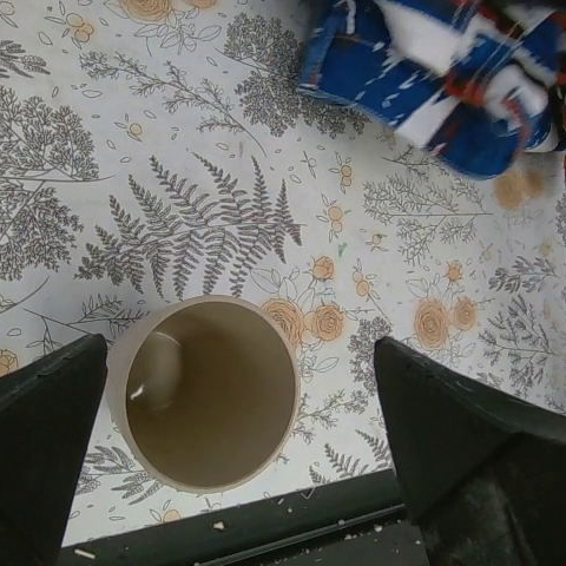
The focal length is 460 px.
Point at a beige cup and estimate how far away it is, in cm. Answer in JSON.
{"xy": [203, 383], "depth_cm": 26.3}
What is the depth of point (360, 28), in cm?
28.0
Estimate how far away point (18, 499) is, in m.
0.094
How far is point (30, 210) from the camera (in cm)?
25.5
